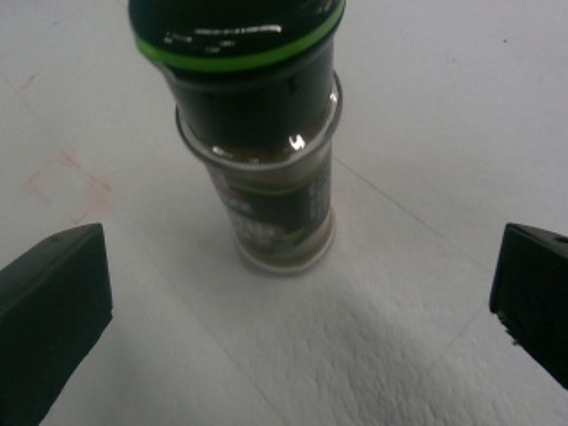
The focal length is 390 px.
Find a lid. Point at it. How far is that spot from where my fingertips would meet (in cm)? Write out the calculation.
Where the fingertips would meet: at (294, 242), depth ≈ 11.2 cm
Lid: at (205, 36), depth ≈ 6.2 cm
Ahead = object depth − fingertip depth = 6.2 − 11.2 = -5.0 cm
Right of the fingertips ≈ -1.8 cm
Down from the fingertips ≈ -3.7 cm
Total distance = √(ahead² + right² + down²) = √((-5.0)² + (-1.8)² + (-3.7)²) = 6.5 cm
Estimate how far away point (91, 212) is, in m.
0.183
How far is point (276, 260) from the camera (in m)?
0.142
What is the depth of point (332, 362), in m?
0.137
